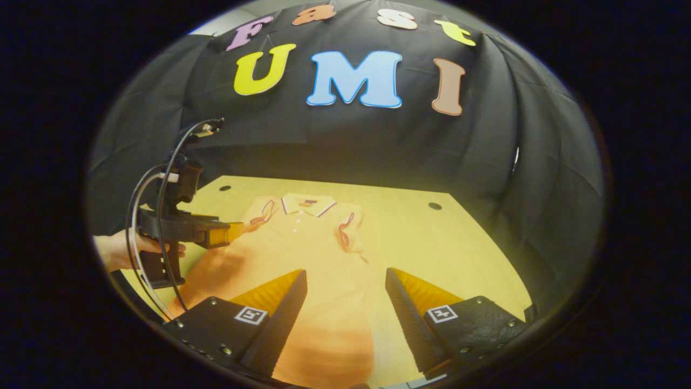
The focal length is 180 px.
- Tell which is farther away: the spot at pixel (396,267) or the spot at pixel (325,204). Answer in a sentence.
- The spot at pixel (325,204), it's more distant.
- How far off is the spot at pixel (262,126) from whoever took this picture? No need to be exact. Tell me briefly.
- Estimated at 59cm.
- How far would I have to move to get from the spot at pixel (262,126) to the spot at pixel (325,204) in a straight line? No need to be exact. Tell me briefly.
- Close to 46cm.
- Q: distance between the spot at pixel (311,123) and the spot at pixel (428,279)? No need to be exact. Answer in a sentence.
- I get 67cm.
- Depth reading at the spot at pixel (428,279)? No need to be exact. Tell me briefly.
- Roughly 29cm from the viewpoint.
- Which object, the spot at pixel (402,215) or the spot at pixel (299,142), has more distance to the camera? Answer in a sentence.
- The spot at pixel (299,142) is deeper.
- Estimate depth: the spot at pixel (311,123). No need to be exact. Tell me briefly.
- Approximately 59cm.
- Measure the spot at pixel (299,142) to the spot at pixel (402,215), straight line. No need to be exact. Answer in a sentence.
- It comes to 49cm.
